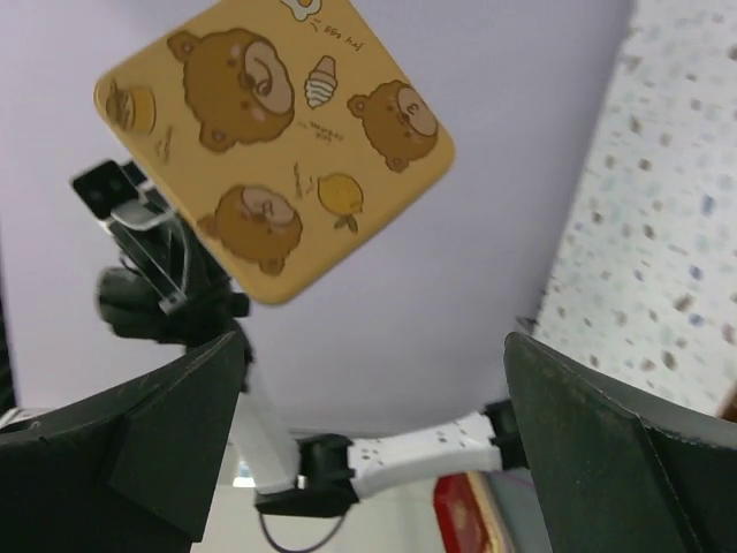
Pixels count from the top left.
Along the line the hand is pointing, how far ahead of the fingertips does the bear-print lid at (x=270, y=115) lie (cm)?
19.0
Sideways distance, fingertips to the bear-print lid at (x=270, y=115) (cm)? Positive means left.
6.9
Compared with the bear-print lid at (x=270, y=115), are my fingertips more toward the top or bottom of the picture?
bottom
